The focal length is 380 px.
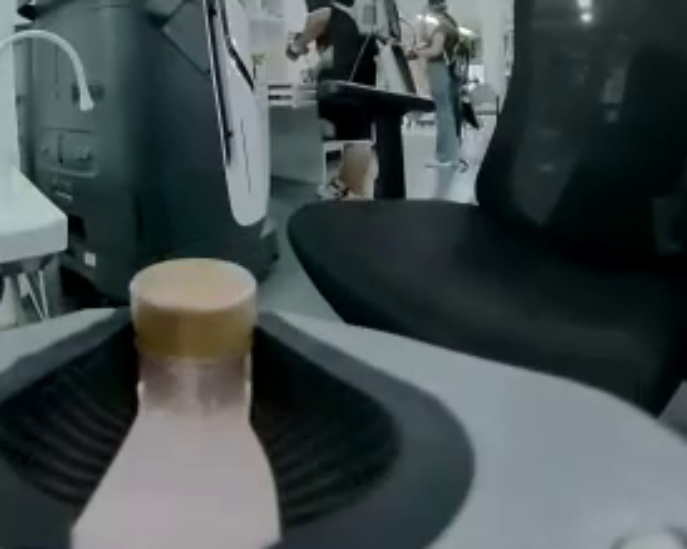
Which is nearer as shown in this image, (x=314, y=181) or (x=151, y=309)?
(x=151, y=309)

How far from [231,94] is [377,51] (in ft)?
3.579

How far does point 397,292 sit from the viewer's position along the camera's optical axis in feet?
1.447

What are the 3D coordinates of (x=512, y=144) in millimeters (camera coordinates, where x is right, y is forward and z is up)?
(370, 816, 246)

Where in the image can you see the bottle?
[181, 497]

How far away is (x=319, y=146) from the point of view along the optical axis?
268.5cm

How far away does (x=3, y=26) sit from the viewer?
649mm

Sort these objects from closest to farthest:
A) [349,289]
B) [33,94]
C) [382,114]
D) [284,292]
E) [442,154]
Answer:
[349,289] < [382,114] < [33,94] < [284,292] < [442,154]

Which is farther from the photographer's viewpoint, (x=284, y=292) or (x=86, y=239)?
(x=284, y=292)

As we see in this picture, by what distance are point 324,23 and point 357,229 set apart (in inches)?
63.19

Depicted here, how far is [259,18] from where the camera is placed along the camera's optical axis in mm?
2258

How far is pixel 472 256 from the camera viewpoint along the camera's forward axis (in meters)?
0.561

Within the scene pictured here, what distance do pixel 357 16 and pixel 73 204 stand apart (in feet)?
5.236

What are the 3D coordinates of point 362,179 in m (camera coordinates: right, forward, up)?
(0.121, 2.215, 0.525)

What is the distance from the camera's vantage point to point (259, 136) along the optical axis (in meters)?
1.241

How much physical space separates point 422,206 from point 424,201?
1.84 inches

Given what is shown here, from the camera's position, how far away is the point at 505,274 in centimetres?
50.2

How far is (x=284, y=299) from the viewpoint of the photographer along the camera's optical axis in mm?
1384
